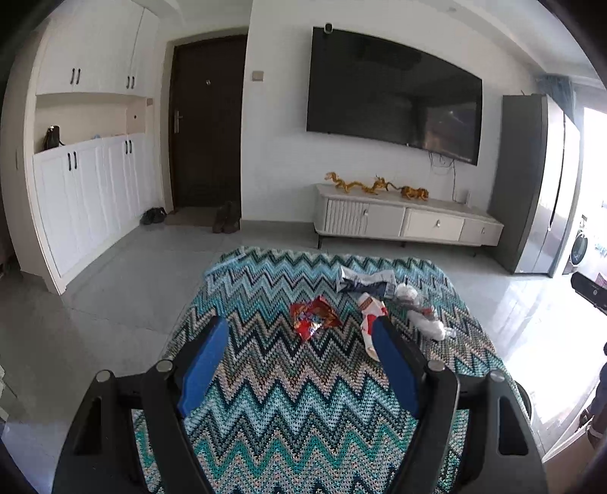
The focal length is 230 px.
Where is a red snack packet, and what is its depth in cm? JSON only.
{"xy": [310, 316], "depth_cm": 37.5}
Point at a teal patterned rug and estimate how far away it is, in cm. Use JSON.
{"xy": [291, 415], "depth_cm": 24.5}
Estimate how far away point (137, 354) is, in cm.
76.8
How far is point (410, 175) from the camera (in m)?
1.705
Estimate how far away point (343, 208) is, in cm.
154.7
